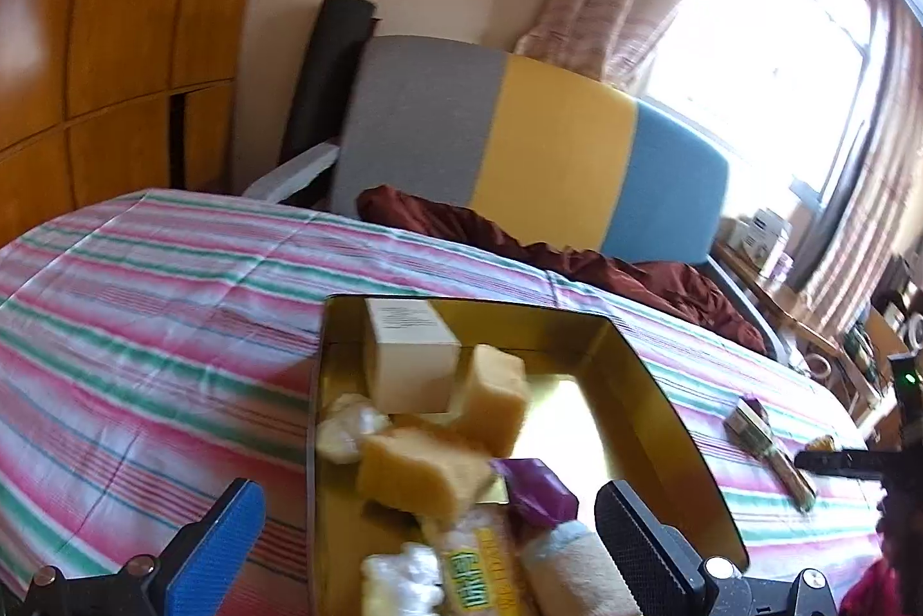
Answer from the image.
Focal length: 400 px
The sponge block at (415, 470) has a width of 7.0 centimeters.
In this photo, of the sponge block at (415, 470) and the box at (411, 351), the more distant one is the box.
